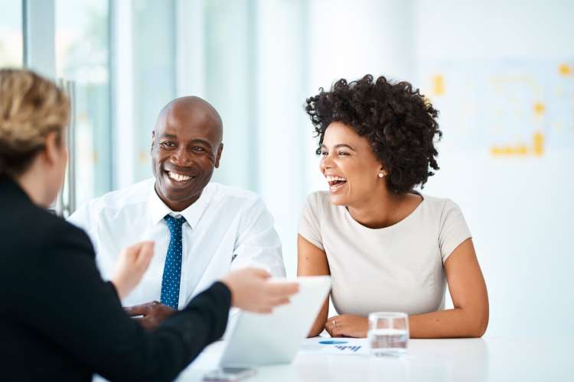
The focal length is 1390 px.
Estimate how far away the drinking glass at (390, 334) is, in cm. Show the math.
Endpoints: (388, 312), (388, 356)
Real span ~ 8.6 cm
Apparent span = 356 - 312 = 44 px
Depth = focal length * real span / apparent span = 1390 * 8.6 / 44 = 271.7 cm
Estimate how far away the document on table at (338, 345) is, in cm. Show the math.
Endpoints: (302, 344), (367, 347)
Real span ~ 13.3 cm
Apparent span = sqrt((367 - 302)**2 + (347 - 344)**2) = 65 px
Depth = focal length * real span / apparent span = 1390 * 13.3 / 65 = 284.4 cm
